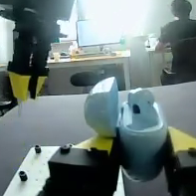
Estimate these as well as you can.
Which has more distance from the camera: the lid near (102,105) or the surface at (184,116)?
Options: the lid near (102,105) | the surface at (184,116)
the surface at (184,116)
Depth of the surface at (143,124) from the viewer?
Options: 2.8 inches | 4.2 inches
4.2 inches
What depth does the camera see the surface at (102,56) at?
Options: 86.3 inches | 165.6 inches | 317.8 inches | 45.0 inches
86.3 inches
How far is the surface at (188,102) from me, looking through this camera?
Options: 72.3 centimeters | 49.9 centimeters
49.9 centimeters
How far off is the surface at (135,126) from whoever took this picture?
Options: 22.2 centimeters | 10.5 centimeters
10.5 centimeters
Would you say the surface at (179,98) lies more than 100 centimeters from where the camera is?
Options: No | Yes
No
